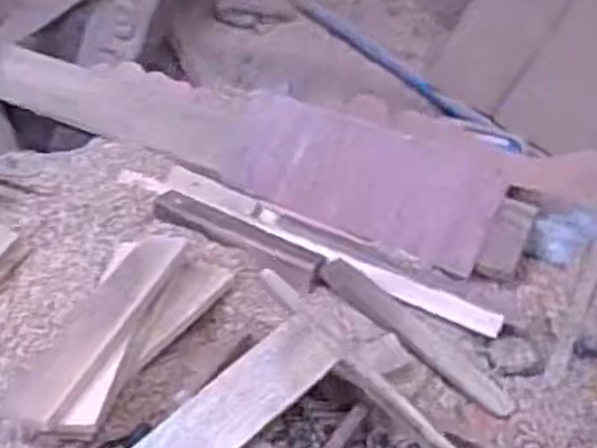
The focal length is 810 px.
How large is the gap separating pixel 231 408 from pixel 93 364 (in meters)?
0.217

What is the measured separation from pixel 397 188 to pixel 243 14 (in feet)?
1.661

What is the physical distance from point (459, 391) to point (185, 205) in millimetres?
511

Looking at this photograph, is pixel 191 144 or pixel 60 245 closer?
pixel 60 245

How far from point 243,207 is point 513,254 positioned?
1.412ft

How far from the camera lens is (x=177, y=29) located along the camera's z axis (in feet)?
5.189

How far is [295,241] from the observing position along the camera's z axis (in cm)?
126.9

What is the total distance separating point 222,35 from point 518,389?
85.6 centimetres

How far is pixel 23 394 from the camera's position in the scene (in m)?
1.056

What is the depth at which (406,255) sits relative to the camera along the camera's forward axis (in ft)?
4.225

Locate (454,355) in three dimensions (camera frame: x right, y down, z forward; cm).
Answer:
(21.5, 18.6, 117.3)

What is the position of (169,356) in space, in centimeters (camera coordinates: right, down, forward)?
(-18.3, 18.8, 113.6)

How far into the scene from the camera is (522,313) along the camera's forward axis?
1.243 meters

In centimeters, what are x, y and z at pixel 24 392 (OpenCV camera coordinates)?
(-37.3, 22.9, 105.9)

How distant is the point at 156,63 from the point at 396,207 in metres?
0.585

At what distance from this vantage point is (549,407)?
113.0 cm

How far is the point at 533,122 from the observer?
4.517ft

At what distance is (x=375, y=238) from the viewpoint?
1312mm

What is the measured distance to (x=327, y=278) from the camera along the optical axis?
48.28 inches
